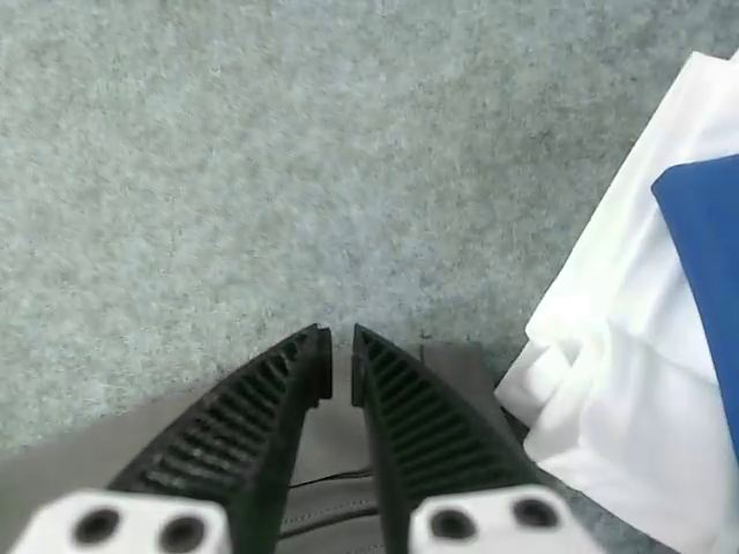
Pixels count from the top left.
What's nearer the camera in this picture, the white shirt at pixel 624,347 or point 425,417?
The closer one is point 425,417.

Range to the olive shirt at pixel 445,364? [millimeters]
Somewhere near 178 millimeters.

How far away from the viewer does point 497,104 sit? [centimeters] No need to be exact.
It's about 18 centimeters away.

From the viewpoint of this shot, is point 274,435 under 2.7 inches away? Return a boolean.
False

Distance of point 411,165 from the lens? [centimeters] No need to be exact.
It's 18 centimeters away.

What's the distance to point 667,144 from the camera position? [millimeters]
It's roughly 165 millimeters from the lens.

